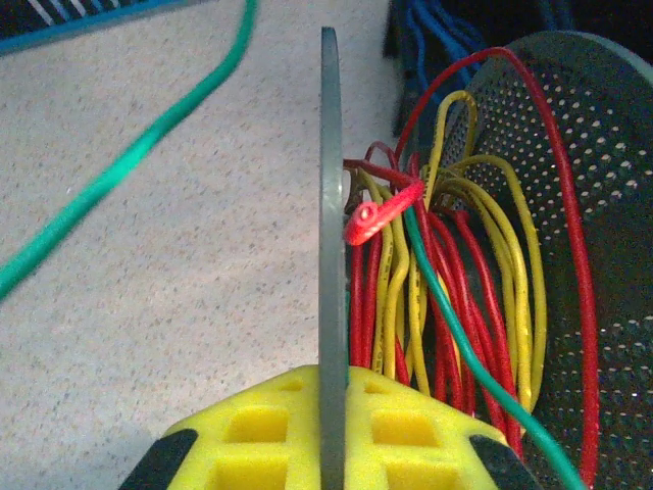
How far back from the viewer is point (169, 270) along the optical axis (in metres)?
0.335

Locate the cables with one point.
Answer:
(439, 296)

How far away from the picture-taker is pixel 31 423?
303 mm

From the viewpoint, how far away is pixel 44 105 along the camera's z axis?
15.39 inches

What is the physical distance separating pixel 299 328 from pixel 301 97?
217 mm

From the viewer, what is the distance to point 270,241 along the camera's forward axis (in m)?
0.339

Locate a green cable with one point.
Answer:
[122, 174]

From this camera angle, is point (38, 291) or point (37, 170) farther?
point (37, 170)

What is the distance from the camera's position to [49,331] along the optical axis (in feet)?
1.063

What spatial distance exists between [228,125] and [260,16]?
0.435 feet

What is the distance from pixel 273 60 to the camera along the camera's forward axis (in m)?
0.394

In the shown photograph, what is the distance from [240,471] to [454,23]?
405 mm

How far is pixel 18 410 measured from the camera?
0.307 m

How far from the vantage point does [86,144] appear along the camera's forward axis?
0.375m

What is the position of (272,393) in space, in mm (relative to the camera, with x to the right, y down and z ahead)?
(-10, 29, 76)

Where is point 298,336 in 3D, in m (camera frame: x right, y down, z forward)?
(-0.022, 0.073, 0.314)

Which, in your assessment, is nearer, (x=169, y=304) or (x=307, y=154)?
(x=169, y=304)

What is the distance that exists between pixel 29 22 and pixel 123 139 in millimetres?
195

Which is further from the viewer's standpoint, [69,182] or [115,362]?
[69,182]
